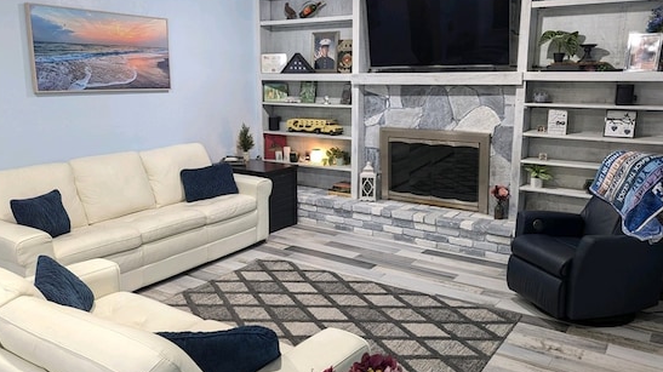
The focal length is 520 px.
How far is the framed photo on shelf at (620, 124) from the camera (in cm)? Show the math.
Endpoints: (604, 124), (636, 124)
Real size ≈ 25.4 cm
Size in pixels = 636 − 604 = 32 px
Depth = focal length × real size ÷ size in pixels = 520 × 25.4 ÷ 32 = 412.8 cm
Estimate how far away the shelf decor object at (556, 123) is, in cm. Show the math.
Endpoints: (557, 109), (557, 135)
Real size ≈ 22.4 cm
Size in pixels = 135 − 109 = 26 px
Depth = focal length × real size ÷ size in pixels = 520 × 22.4 ÷ 26 = 448.0 cm
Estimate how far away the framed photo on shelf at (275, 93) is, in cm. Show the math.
Endpoints: (262, 92), (287, 92)
Real size ≈ 29.6 cm
Size in pixels = 287 − 262 = 25 px
Depth = focal length × real size ÷ size in pixels = 520 × 29.6 ÷ 25 = 615.7 cm
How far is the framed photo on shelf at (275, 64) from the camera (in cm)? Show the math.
Endpoints: (260, 60), (287, 60)
Real size ≈ 31.4 cm
Size in pixels = 287 − 260 = 27 px
Depth = focal length × real size ÷ size in pixels = 520 × 31.4 ÷ 27 = 604.7 cm
